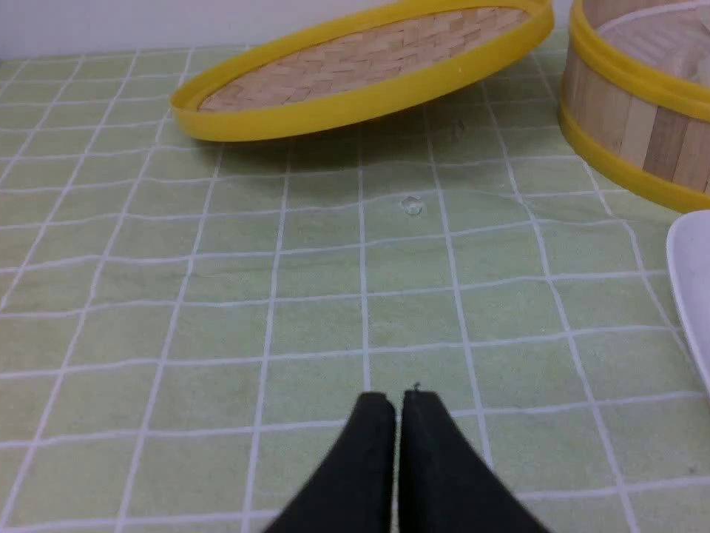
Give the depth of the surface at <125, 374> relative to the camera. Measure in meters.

Estimated at 0.314 m.

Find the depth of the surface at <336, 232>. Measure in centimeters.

Maybe 38.4 cm.

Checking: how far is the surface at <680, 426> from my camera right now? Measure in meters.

It's roughly 0.265 m from the lens.

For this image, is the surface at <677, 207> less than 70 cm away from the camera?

Yes.

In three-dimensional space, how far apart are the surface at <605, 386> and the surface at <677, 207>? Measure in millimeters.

Approximately 144 mm.

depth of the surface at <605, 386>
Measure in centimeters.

I'd estimate 28.4 cm.

